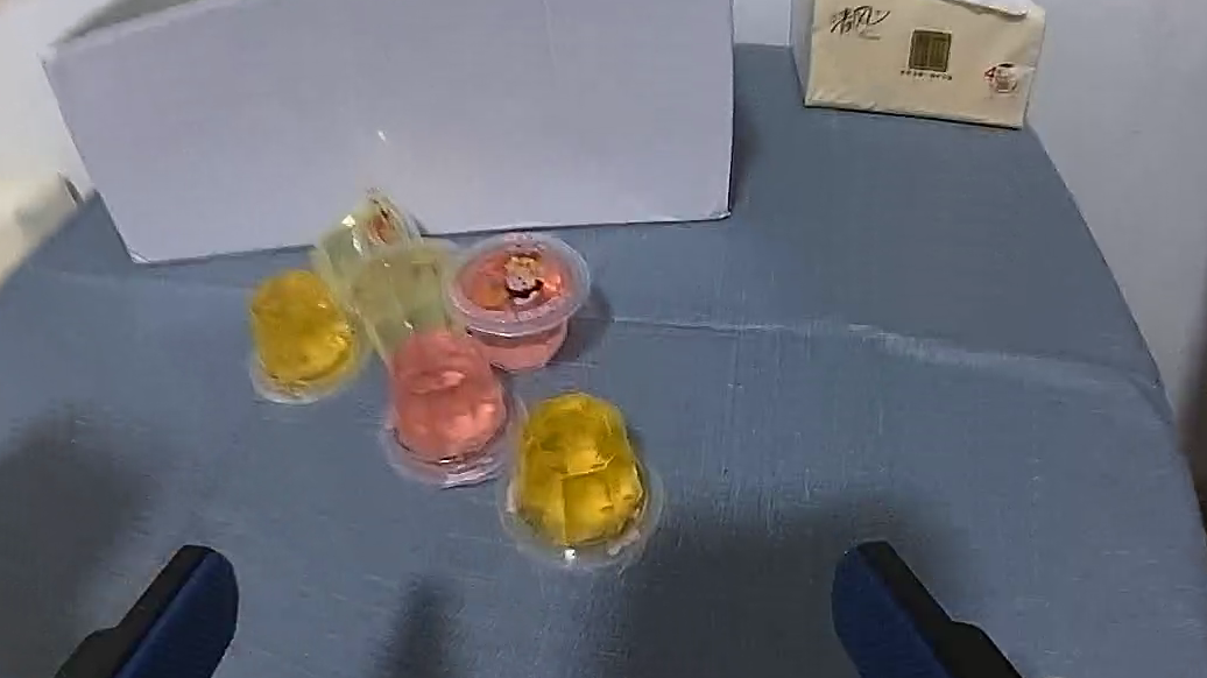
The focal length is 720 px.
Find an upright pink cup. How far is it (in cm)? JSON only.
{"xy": [522, 282], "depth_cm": 21.9}
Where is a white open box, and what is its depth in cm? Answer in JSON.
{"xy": [415, 99], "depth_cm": 25.0}
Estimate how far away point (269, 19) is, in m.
0.23
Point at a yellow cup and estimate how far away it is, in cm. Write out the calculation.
Location: (579, 475)
Endpoints: (579, 393), (579, 549)
Size in the image = 549 - 393 = 156 px
Actual size ~ 4.1 cm
Distance from the camera = focal length * actual size / size in the image = 720 * 4.1 / 156 = 18.9 cm
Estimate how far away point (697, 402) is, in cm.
21.7
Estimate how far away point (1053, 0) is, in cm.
37.0
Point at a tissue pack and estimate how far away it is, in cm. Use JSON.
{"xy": [913, 36], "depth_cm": 29.9}
